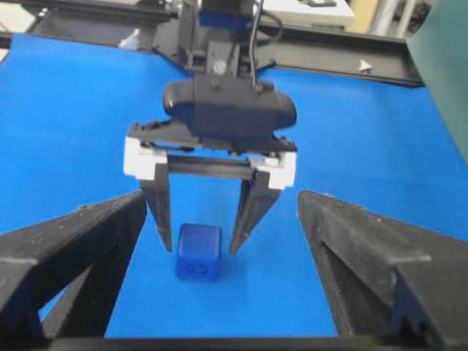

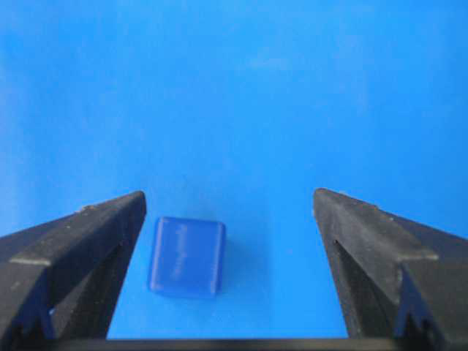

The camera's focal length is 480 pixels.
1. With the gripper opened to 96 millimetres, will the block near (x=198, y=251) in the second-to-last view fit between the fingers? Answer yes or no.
yes
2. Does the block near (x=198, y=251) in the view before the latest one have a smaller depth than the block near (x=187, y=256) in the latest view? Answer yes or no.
no
